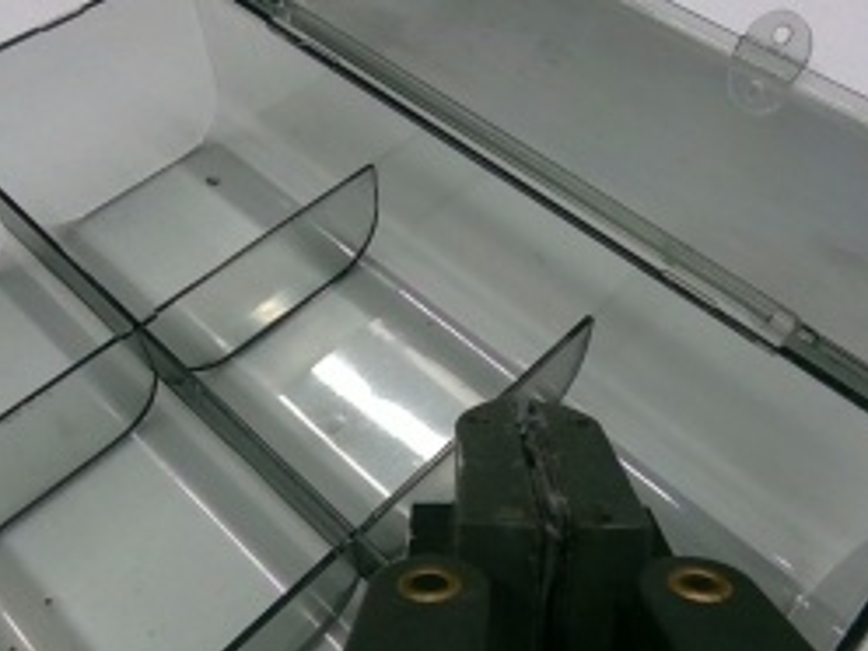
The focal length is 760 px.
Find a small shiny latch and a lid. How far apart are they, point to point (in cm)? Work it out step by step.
Small shiny latch: pixel (775, 43), depth ≈ 22.4 cm
Lid: pixel (841, 229), depth ≈ 18.7 cm
Gap in the image plane ≈ 6.4 cm
Depth gap = 22.4 - 18.7 = 3.7 cm
Distance = √(gap in the image plane² + depth gap²) = √(6.4² + 3.7²) = 7.4 cm
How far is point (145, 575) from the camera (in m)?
0.140
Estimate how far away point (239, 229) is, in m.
0.185
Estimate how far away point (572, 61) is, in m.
0.219
